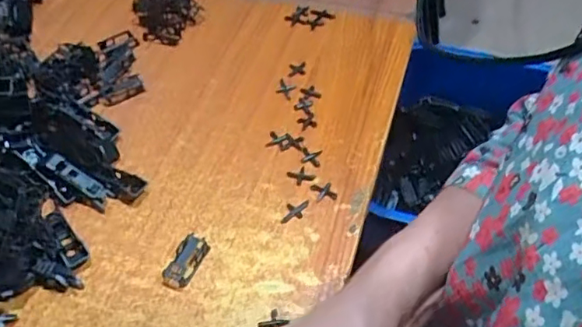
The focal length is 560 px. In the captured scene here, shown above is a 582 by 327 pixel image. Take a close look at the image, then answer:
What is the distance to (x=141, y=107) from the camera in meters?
0.545

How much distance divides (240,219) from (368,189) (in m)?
0.111

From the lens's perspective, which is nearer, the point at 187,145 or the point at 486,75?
the point at 187,145

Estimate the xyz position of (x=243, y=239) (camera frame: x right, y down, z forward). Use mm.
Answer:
(-37, 60, 445)

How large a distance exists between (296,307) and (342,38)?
1.041 feet

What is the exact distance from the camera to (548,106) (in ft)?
0.997

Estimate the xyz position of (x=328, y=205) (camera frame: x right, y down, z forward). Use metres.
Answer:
(0.031, 0.035, 0.464)

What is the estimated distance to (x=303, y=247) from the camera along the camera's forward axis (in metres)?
0.441

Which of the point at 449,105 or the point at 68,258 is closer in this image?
the point at 68,258

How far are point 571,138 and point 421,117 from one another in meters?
0.886

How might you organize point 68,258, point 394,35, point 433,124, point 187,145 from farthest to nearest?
point 433,124 > point 394,35 > point 187,145 > point 68,258

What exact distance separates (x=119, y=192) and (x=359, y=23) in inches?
12.75

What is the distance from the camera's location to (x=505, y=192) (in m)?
0.301

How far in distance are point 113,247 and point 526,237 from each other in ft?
1.021

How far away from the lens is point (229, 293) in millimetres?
415

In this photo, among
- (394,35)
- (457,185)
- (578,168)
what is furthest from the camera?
(394,35)

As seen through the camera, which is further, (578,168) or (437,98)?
(437,98)

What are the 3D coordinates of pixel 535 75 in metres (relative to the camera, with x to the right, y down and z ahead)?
(0.520, -0.188, 1.190)

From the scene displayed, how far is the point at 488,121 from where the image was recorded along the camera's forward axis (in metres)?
1.125

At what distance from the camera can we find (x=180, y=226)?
17.94 inches

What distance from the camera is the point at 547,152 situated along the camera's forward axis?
0.913 ft

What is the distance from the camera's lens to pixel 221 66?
58.0 cm

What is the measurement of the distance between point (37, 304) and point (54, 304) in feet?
0.042
